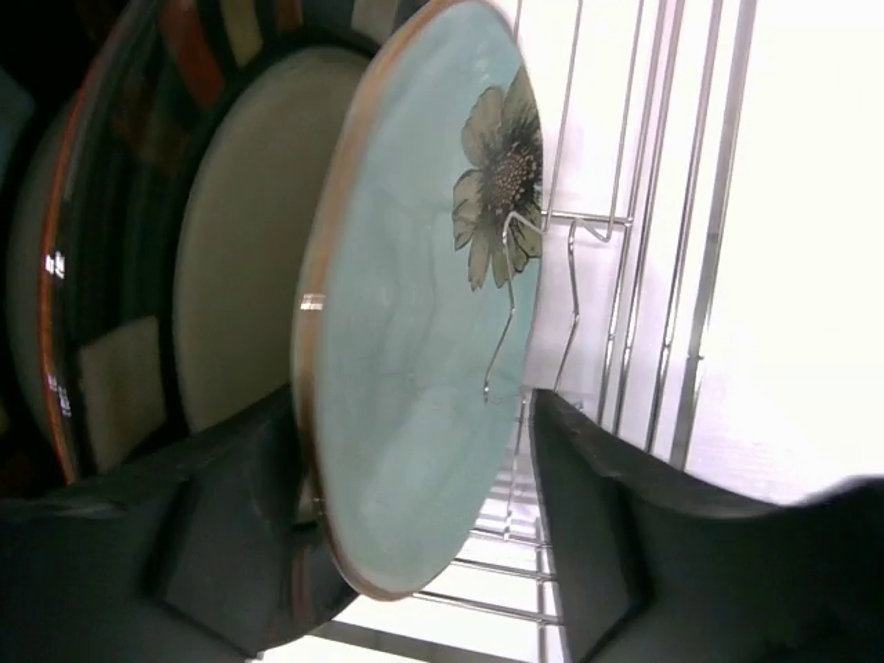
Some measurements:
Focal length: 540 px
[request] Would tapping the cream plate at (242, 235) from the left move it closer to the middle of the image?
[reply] yes
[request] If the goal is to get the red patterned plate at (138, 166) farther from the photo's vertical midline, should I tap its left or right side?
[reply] right
